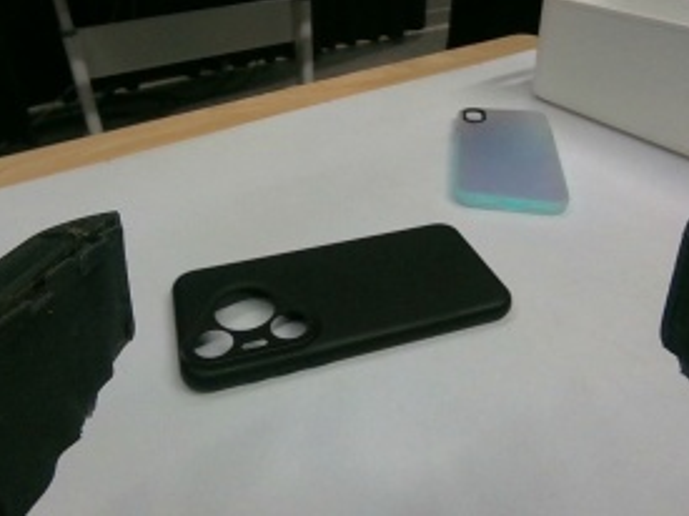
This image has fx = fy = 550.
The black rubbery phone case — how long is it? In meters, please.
0.160 metres
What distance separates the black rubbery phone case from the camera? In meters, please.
0.275 metres
